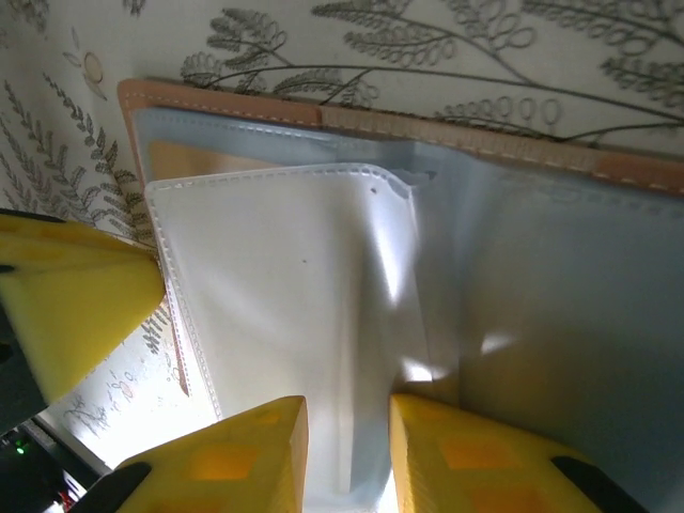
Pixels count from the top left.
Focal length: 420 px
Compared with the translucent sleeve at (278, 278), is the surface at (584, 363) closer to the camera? Yes
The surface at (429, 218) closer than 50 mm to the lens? No
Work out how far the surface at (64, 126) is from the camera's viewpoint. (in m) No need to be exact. 0.13 m
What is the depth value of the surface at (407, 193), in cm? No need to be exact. 7 cm
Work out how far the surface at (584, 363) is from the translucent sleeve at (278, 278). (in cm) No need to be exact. 6 cm
